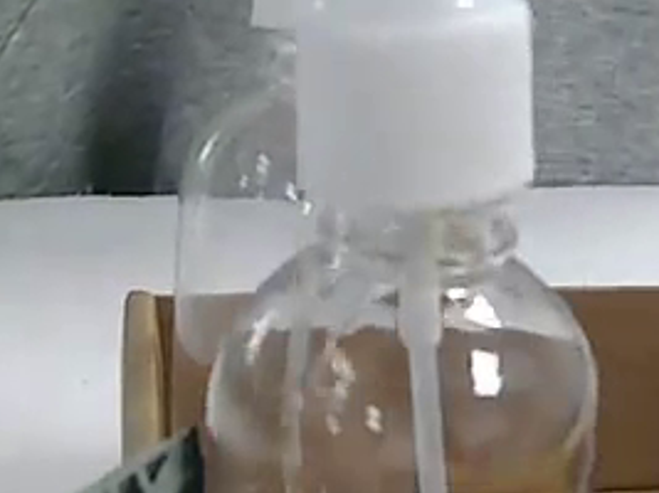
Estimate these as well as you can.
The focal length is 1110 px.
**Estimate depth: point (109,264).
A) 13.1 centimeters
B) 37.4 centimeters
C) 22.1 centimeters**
B) 37.4 centimeters

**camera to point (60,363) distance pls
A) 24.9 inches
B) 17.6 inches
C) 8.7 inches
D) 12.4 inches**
D) 12.4 inches

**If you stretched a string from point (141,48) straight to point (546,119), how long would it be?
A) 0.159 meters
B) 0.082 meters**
A) 0.159 meters

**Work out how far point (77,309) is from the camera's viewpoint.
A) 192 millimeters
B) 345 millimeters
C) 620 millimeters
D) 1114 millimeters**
B) 345 millimeters

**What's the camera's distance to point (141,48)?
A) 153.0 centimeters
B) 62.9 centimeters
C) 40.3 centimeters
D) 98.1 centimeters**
C) 40.3 centimeters

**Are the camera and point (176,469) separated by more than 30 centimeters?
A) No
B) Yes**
A) No

